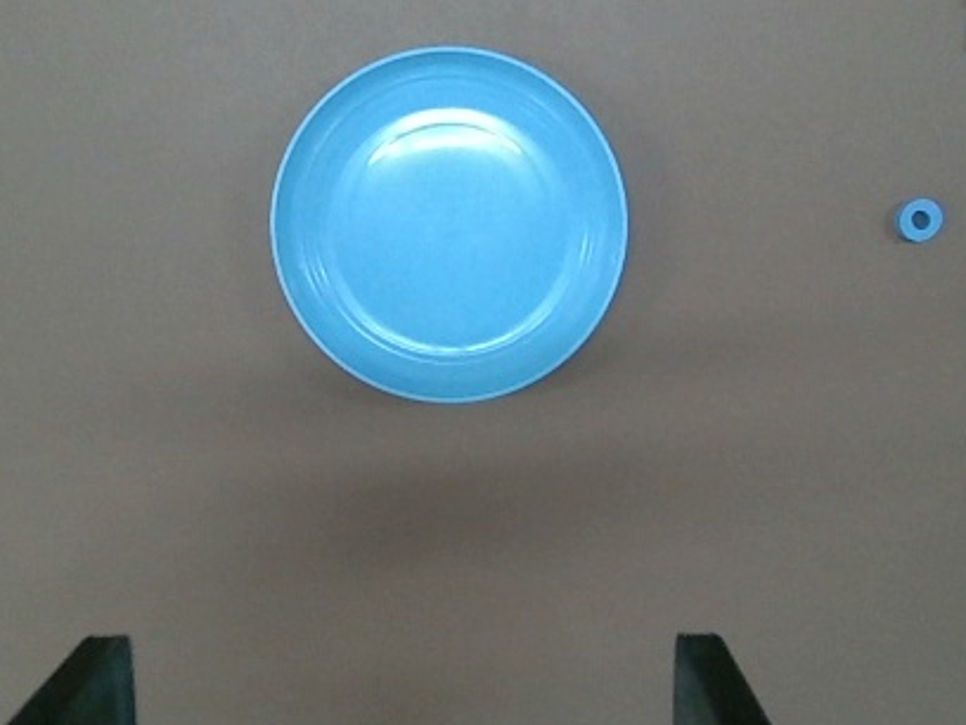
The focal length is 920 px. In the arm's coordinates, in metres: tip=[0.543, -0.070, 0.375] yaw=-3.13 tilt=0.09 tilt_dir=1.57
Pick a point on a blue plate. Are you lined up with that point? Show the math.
Blue plate: at (453, 223)
Spot straight below the gripper: (447, 297)
Error right in the picture ≈ 0.004 m
Error up in the picture ≈ 0.043 m
Picture right, in the arm's axes = (cos(yaw), sin(yaw)) = (cos(-3.13), sin(-3.13)) = (-1.000, -0.012)
Picture up, in the arm's axes = (-sin(yaw), cos(yaw)) = (0.012, -1.000)
Move = error right × picture right + error up × picture up = 0.004 × (-1.000, -0.012) + 0.043 × (0.012, -1.000) = (-0.003, -0.043) m
Target = tip + move = (0.543, -0.070) + (-0.003, -0.043) = (0.540, -0.113) m
Length of the move = √((-0.003)² + (-0.043)²) = 0.043 m
Lined up (within 0.02 m)? 0.043 ≥ 0.02, so no
